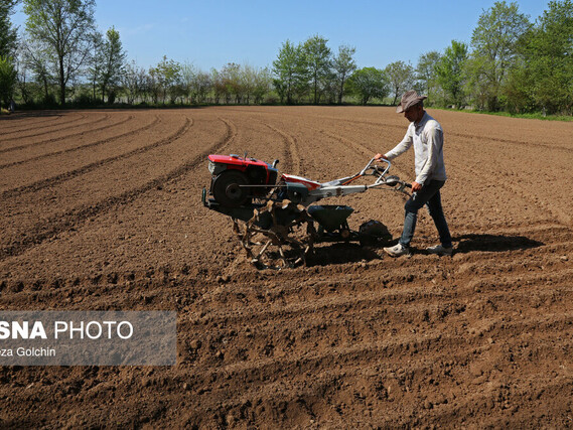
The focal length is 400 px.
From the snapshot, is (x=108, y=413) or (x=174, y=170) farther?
(x=174, y=170)

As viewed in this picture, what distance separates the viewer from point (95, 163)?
11.5 meters

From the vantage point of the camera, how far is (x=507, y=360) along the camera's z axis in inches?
142

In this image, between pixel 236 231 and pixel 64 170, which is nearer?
pixel 236 231

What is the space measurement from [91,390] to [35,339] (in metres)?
1.06

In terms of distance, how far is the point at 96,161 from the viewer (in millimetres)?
11761

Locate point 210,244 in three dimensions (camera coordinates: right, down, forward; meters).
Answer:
(-1.14, 0.44, 6.00)

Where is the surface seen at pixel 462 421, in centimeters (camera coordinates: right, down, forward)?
(130, 153, 301)

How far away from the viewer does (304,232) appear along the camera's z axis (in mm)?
6677

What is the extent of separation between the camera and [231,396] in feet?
10.4

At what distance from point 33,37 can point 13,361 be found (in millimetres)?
60475

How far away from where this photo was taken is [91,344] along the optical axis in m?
3.73

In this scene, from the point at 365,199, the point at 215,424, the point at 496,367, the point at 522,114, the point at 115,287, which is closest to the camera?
the point at 215,424

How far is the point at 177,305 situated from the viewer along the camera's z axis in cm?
437

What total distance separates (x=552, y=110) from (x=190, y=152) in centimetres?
3756

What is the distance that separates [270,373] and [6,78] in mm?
41962

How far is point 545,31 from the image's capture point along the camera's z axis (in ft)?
136

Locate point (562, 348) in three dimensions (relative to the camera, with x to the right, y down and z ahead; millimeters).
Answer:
(2532, 1231, 3757)

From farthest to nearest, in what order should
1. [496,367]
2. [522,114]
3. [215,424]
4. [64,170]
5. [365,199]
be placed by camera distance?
[522,114] > [64,170] > [365,199] > [496,367] > [215,424]

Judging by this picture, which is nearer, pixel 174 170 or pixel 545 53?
pixel 174 170

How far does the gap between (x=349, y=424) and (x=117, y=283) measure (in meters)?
3.20

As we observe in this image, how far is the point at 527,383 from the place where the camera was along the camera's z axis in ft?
11.0

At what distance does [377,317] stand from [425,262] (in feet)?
5.27
